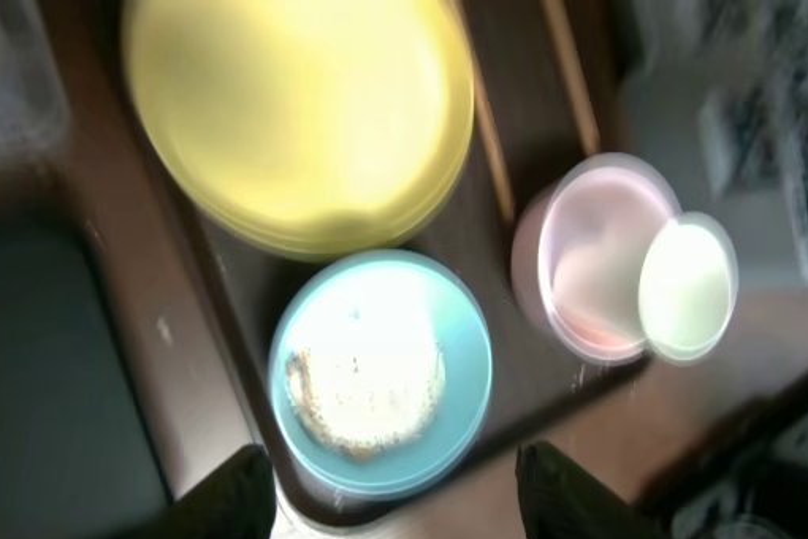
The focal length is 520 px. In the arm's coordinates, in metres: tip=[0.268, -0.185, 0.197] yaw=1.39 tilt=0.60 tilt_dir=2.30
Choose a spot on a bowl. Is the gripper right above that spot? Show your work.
Bowl: pixel (384, 282)
Spot straight below the gripper: (244, 350)
Offset right in the image ≈ 0.073 m
Offset up in the image ≈ 0.038 m
Image right, in the arm's axes = (cos(yaw), sin(yaw)) = (cos(1.39), sin(1.39)) = (0.180, 0.984)
Image up, in the arm's axes = (-sin(yaw), cos(yaw)) = (-0.984, 0.180)
Move = offset right × image right + offset up × image up = 0.073 × (0.180, 0.984) + 0.038 × (-0.984, 0.180) = (-0.024, 0.079) m
New position = tip + move = (0.268, -0.185) + (-0.024, 0.079) = (0.244, -0.106) m
Distance to move = √((-0.024)² + 0.079²) = 0.083 m
Lined up (within 0.02 m)? 0.083 ≥ 0.02, so no
